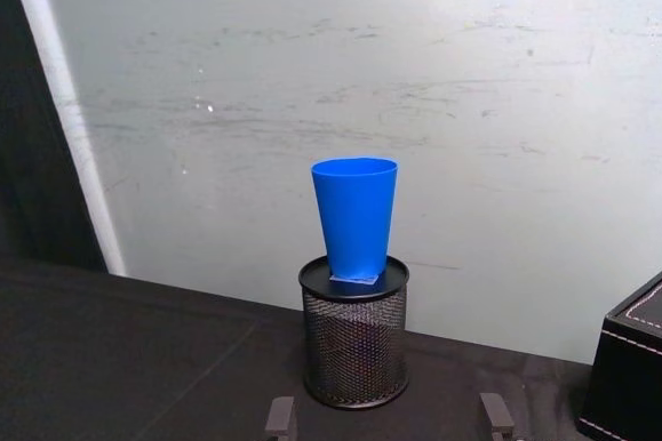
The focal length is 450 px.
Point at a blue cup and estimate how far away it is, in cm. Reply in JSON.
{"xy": [356, 187], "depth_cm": 30.2}
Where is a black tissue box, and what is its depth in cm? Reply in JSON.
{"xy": [653, 401], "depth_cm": 27.0}
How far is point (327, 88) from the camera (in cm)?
65.6
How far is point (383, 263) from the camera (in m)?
0.347
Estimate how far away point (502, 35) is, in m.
0.538
